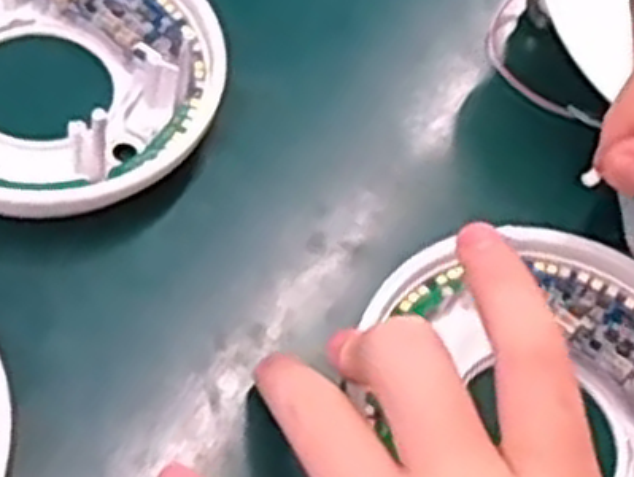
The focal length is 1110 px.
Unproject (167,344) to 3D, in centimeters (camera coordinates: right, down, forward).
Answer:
(-5.0, 3.5, 36.8)

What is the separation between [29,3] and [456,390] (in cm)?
23.5

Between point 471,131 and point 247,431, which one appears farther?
point 471,131

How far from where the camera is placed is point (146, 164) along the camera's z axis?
38.7 cm

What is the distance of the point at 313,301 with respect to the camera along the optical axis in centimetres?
38.4

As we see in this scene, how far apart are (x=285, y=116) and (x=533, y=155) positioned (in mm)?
98

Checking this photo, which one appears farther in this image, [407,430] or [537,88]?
[537,88]

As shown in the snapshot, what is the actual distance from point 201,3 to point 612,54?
153 millimetres

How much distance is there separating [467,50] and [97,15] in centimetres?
15.5

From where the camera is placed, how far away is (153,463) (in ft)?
1.108

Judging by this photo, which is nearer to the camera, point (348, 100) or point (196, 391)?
point (196, 391)

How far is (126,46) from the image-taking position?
412 mm

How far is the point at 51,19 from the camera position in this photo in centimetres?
42.6

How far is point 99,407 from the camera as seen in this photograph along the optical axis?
35.0cm

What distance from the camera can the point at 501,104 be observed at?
452mm

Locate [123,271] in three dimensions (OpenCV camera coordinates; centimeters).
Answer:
(-6.6, 1.1, 37.5)

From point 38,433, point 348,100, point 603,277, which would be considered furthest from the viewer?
point 348,100

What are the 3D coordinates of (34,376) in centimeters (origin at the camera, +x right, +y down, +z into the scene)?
(-9.0, 4.4, 34.8)

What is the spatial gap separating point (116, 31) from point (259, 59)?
6.1cm

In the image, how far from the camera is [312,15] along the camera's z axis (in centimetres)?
46.3

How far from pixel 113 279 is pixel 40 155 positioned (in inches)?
2.09

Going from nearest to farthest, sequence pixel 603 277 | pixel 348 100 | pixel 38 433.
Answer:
pixel 38 433 < pixel 603 277 < pixel 348 100

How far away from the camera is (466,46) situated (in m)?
0.466
